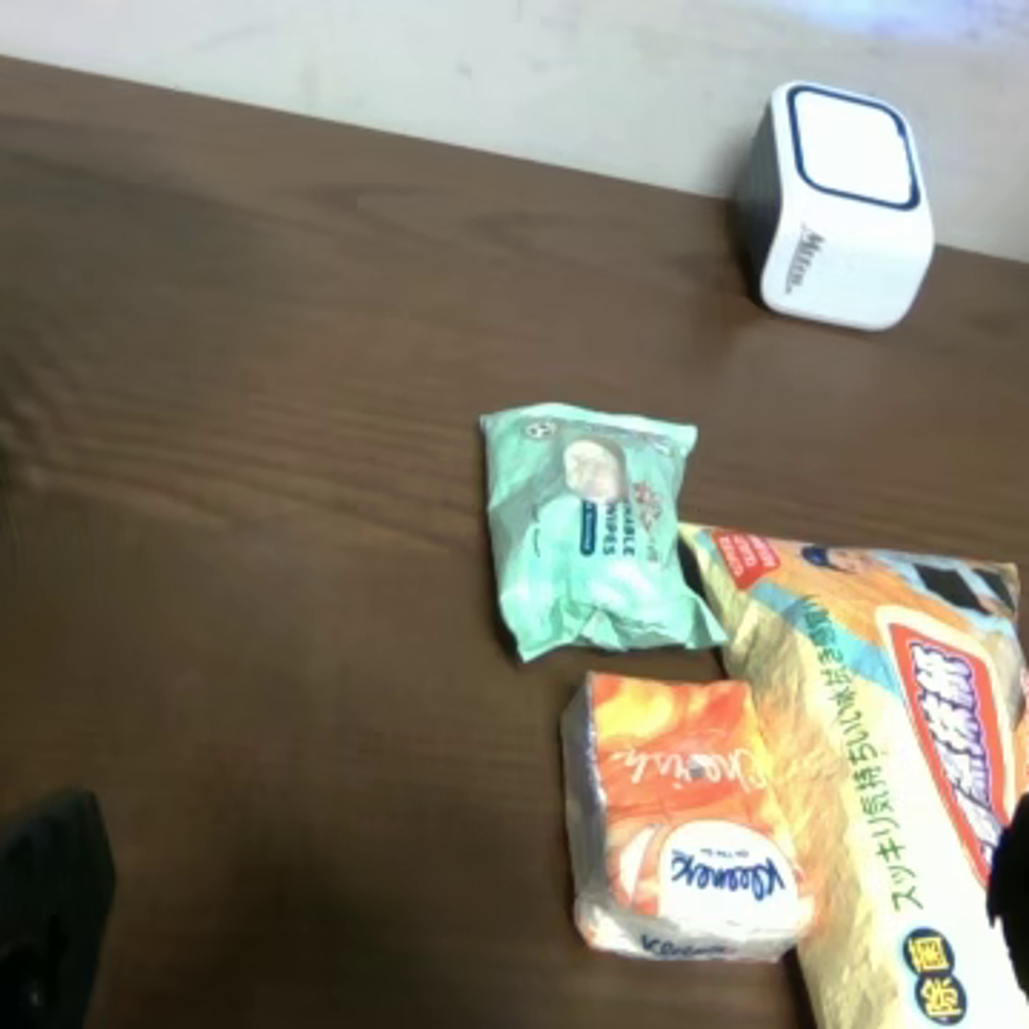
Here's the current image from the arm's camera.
If the photo is trimmed a little at a time from the top, which of the packet at x=675, y=827 or the green pack gets cut off first? The green pack.
If the packet at x=675, y=827 slid sideways at a constant speed, which way, right or left, would get it out of the photo sooner? Right.
